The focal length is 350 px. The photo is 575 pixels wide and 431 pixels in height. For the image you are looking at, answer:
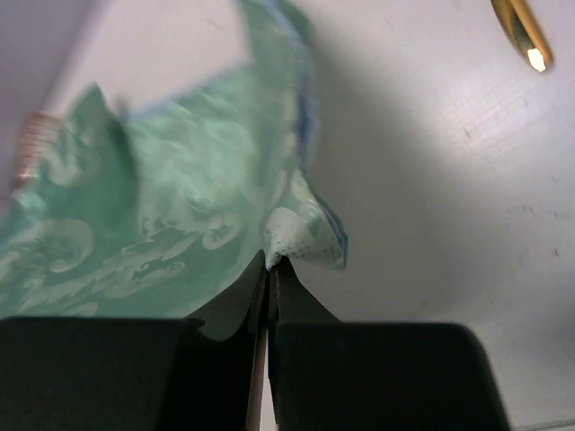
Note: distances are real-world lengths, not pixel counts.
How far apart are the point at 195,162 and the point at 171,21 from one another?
7.57 inches

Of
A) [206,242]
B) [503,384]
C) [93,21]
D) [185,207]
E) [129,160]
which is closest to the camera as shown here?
[503,384]

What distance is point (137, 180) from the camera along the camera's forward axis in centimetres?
43.2

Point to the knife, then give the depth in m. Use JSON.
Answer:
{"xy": [521, 31], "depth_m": 0.231}

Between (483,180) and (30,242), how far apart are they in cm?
46.7

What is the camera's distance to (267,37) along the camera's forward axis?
0.34 m

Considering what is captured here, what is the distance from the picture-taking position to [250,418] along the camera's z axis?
0.262ft

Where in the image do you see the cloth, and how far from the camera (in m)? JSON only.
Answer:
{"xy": [180, 215], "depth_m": 0.398}

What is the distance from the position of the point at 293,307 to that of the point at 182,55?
16.58 inches

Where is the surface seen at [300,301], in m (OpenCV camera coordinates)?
(0.003, 0.021, 0.092)

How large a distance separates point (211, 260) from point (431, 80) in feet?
0.84

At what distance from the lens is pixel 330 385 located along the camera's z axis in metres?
0.03

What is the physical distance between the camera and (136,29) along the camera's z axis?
0.47 m

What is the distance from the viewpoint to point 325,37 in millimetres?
313

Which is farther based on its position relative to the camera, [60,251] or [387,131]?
[60,251]

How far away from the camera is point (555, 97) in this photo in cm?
22.5

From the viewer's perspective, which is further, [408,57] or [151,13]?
[151,13]

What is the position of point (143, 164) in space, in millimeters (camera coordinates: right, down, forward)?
(-177, -69, 430)

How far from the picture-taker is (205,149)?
1.246ft
